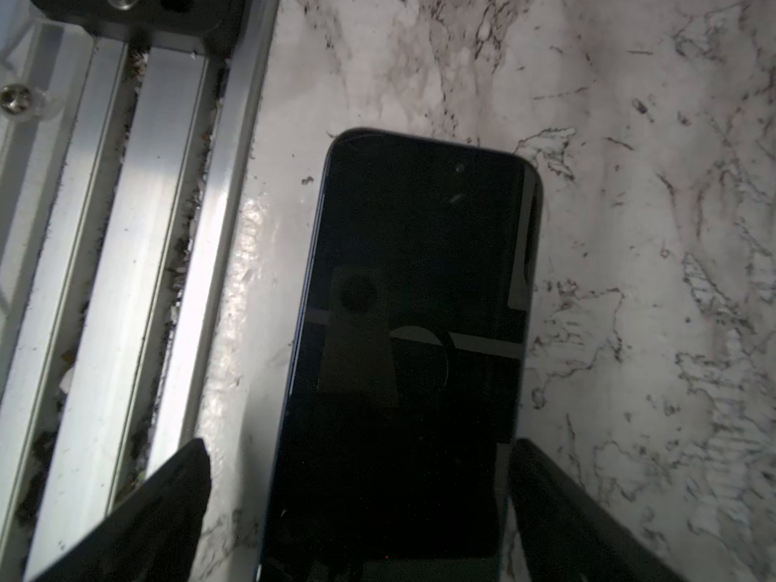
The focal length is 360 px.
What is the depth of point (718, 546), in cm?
11.3
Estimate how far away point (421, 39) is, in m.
0.131
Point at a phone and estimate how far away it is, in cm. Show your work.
Pixel: (388, 501)
Endpoints: (292, 355), (519, 392)
Size in pixels = √((519 - 292)² + (392 - 355)²) = 230 px
True size ≈ 6.9 cm
Distance from the camera = focal length × true size / size in pixels = 360 × 6.9 / 230 = 10.8 cm
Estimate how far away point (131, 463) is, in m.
0.113
